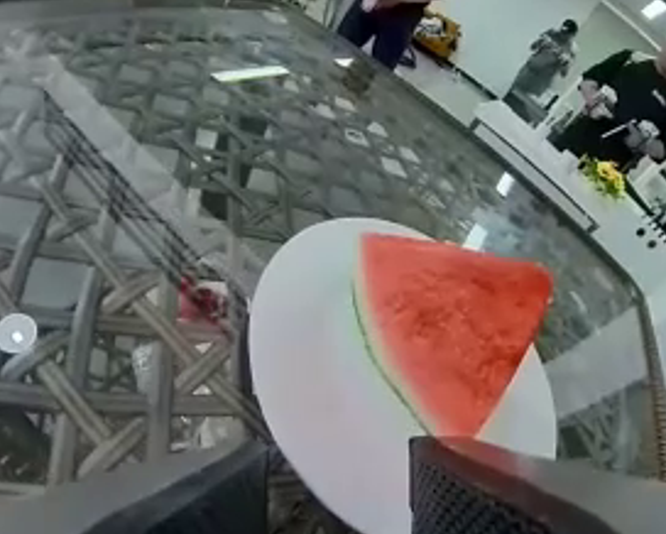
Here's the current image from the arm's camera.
- Where in the image can you see the plate? If something is missing from the image, reply 'NOT_FOUND'.
- (x=309, y=385)
- What depth would a depth sensor at the camera report for the spot at pixel (x=108, y=233)? No need to be exact. Write numbers in words.
- One hundred thirty-two millimetres.
